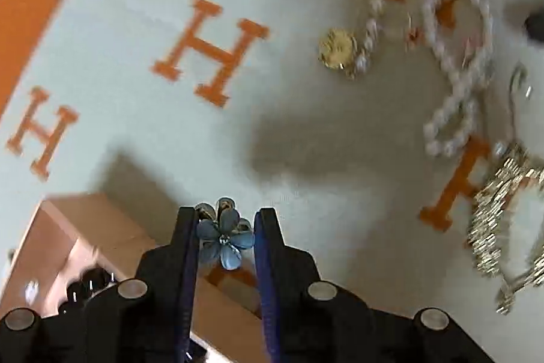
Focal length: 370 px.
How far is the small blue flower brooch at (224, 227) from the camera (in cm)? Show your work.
True span ≈ 2.6 cm
Edge pixels: (222, 197), (228, 270)
Span in the image = √((228 - 222)² + (270 - 197)²) = 73 px
Distance from the camera = focal length × true span / span in the image = 370 × 2.6 / 73 = 13.2 cm
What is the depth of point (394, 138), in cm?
15.1
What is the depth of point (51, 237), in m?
0.161
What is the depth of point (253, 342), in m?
0.134
